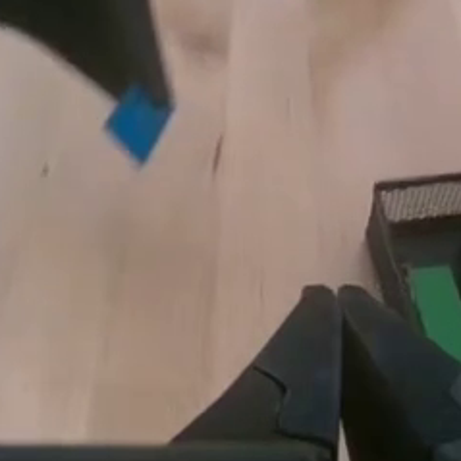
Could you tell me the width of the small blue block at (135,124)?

2.0 cm

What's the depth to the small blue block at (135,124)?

24.6 cm

